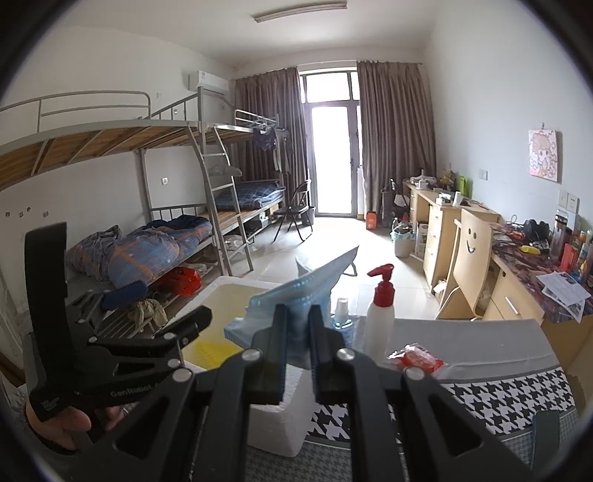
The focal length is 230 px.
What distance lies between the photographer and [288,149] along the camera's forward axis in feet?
11.475

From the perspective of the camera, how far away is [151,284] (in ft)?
5.558

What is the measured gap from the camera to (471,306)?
0.855m

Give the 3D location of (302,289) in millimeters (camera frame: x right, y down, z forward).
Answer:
(3, 18, 112)

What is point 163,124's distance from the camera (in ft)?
4.127

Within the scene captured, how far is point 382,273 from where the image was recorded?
25.4 centimetres

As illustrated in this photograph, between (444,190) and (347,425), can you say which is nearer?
(347,425)

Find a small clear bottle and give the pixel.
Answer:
(341, 313)

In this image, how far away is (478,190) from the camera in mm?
1609

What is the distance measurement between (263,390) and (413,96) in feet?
13.186

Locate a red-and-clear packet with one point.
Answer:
(415, 358)

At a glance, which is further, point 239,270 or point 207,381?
point 239,270

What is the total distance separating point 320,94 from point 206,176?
280.1 centimetres

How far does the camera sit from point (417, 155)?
3.004m

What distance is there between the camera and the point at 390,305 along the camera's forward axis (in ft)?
0.871

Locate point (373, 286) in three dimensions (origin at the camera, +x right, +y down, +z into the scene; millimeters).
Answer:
(678, 297, 1924)

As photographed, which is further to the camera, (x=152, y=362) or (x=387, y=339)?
(x=387, y=339)

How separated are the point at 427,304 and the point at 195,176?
3.275m

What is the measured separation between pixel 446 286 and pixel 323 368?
1583 millimetres
